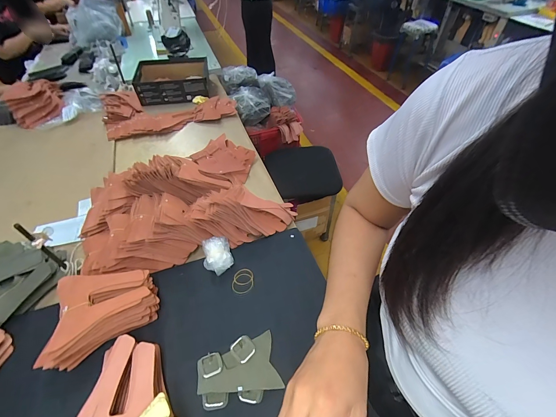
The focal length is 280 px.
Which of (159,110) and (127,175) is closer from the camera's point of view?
(127,175)

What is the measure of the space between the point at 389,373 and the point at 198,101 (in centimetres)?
127.4

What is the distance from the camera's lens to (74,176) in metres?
1.037

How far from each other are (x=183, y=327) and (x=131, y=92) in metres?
1.205

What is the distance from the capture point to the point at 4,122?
46.50 inches

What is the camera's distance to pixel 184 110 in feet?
4.157

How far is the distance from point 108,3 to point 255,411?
224.1 centimetres

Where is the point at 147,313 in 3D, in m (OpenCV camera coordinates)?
(-0.278, 0.222, 0.584)

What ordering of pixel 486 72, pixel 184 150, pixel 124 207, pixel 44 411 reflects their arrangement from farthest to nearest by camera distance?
pixel 184 150 → pixel 124 207 → pixel 44 411 → pixel 486 72

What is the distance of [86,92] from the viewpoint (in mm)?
1301

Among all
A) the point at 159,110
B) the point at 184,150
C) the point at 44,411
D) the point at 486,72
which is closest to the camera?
the point at 486,72

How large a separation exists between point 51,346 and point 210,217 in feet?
1.268

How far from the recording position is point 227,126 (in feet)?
3.918

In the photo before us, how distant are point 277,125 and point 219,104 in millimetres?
335

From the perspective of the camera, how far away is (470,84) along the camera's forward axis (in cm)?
19.7

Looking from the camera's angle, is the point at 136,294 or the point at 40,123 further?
the point at 40,123

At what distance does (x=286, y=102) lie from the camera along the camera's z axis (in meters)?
1.477

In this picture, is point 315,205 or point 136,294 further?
point 315,205

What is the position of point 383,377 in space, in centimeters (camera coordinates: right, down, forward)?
(15.1, 24.4, 39.7)

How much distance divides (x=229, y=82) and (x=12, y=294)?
1.304m

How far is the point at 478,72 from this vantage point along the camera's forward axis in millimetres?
195

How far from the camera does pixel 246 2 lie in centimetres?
202.2

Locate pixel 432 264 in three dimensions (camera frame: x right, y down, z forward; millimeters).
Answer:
(118, 43, 211)
